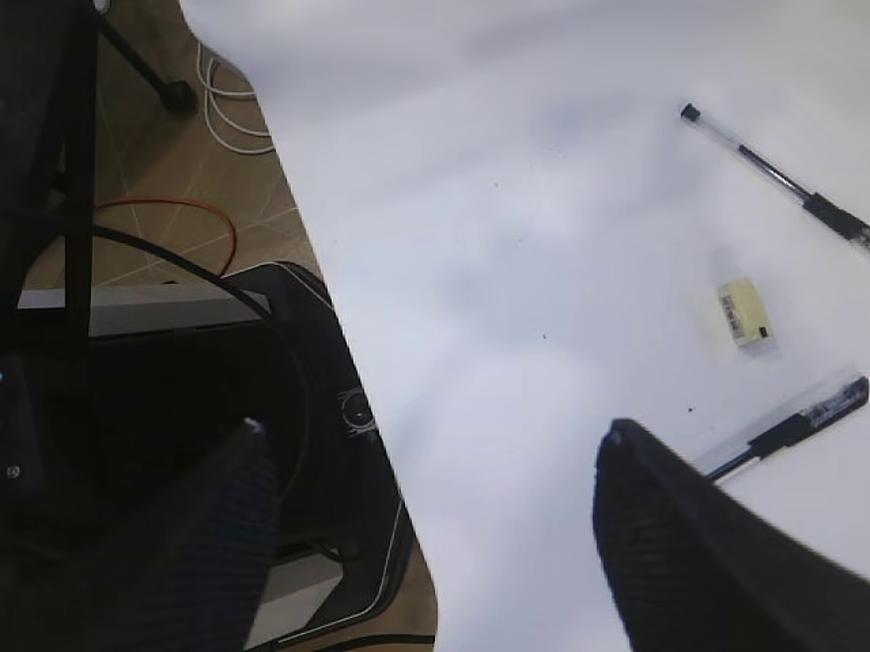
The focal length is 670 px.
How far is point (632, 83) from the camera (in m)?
0.390
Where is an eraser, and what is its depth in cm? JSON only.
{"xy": [745, 311], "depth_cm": 33.8}
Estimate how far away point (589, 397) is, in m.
0.357
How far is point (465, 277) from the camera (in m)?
0.376
